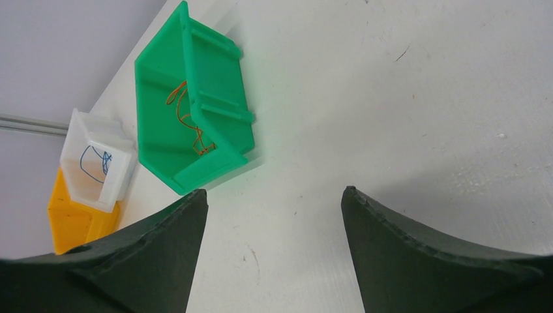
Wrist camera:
(1) To get my fingers lined up with the green bin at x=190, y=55, which way and how far do I move sideways, in centimeters? A rough figure will do.
Solution: Left 8 cm.
(2) How much further along its pointing direction must the tool tip go to reach the level of the green bin, in centimeters? A rough figure will do.
Solution: 17 cm.
